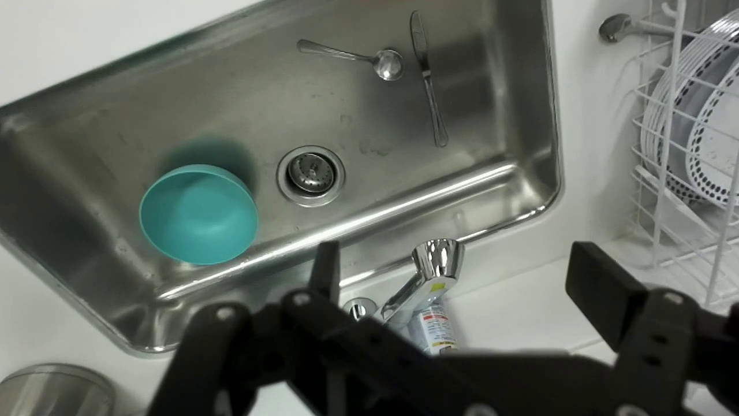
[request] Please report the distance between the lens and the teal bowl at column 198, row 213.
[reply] 70.5 centimetres.
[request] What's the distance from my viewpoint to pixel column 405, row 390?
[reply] 7.6 centimetres.
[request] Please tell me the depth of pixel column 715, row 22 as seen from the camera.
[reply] 50.5 centimetres.
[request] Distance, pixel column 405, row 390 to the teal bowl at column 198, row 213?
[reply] 69.6 centimetres.
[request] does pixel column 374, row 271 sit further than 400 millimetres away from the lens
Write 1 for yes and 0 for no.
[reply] 1
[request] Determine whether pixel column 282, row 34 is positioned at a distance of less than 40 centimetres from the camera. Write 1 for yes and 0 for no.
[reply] 0
